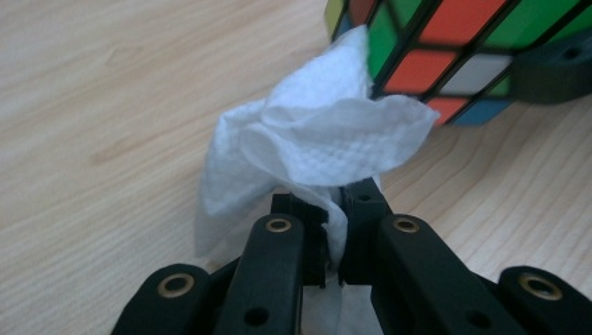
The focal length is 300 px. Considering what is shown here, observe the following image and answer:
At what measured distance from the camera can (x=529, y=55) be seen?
80 mm

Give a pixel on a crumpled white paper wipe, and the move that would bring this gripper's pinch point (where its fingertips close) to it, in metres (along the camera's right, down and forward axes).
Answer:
[314,140], offset (-0.004, -0.015, -0.031)

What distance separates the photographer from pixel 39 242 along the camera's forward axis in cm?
11.9

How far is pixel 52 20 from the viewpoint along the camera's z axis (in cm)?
18.1

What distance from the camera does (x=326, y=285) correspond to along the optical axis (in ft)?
0.286

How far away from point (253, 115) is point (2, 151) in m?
0.130

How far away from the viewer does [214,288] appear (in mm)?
63

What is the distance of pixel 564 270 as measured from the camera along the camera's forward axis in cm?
12.5

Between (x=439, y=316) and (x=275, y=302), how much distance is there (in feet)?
0.085

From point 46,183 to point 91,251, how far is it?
4.1 centimetres

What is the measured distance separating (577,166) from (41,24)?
1.000 feet

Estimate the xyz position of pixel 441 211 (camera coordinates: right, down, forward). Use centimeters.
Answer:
(6.5, 1.9, 13.4)

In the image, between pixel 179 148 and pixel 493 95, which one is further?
pixel 179 148

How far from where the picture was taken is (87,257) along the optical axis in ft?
0.384

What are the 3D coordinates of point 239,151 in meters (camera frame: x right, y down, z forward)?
(-0.017, -0.005, 0.091)

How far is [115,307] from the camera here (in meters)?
0.109

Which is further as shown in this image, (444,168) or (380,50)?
(444,168)

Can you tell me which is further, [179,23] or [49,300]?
[179,23]
